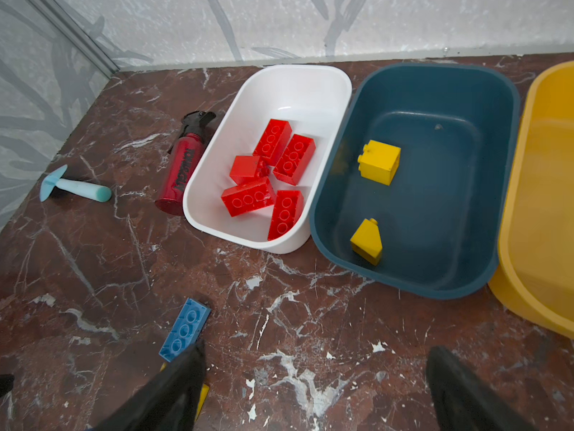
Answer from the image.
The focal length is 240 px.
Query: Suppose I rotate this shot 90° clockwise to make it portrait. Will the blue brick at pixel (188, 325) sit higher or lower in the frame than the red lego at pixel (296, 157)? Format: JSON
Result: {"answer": "higher"}
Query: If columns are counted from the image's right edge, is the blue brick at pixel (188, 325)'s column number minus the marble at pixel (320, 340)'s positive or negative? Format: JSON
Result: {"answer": "positive"}
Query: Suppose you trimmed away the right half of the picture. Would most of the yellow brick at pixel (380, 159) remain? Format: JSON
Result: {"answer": "no"}
